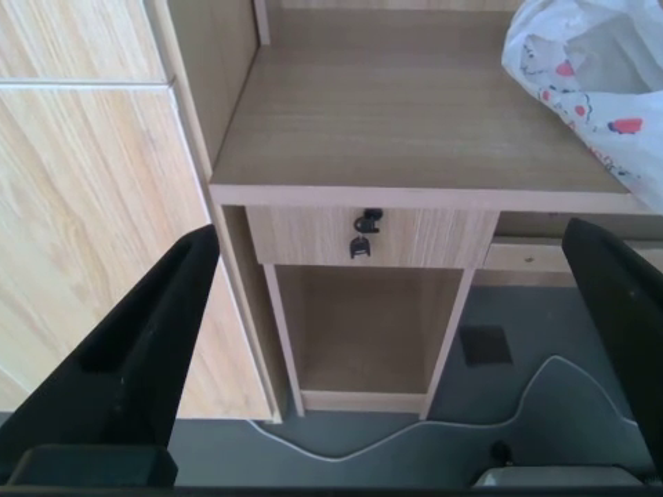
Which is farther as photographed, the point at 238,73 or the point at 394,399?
the point at 394,399

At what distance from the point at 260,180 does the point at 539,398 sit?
90.8cm

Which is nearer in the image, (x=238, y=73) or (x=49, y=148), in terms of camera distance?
(x=49, y=148)

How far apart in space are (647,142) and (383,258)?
0.307 m

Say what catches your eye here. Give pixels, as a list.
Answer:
- bag [630,90]

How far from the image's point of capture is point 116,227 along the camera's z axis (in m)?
0.547

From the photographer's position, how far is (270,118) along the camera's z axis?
0.565 meters

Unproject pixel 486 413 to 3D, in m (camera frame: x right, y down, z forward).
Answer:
(0.366, 0.389, 1.033)

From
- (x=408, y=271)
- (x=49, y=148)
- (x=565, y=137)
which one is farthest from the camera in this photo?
(x=408, y=271)

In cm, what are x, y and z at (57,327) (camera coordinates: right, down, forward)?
(-44.8, 13.1, 74.4)

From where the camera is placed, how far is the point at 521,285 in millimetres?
1237

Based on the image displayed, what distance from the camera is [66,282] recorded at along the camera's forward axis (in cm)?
64.3

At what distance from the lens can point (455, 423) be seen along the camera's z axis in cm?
102.4

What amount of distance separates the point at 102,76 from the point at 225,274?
10.90 inches

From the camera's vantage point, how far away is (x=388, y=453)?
98.9 centimetres

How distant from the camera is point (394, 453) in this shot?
989 millimetres

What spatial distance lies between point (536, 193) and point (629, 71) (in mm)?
272

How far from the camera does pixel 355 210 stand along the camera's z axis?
51.2cm
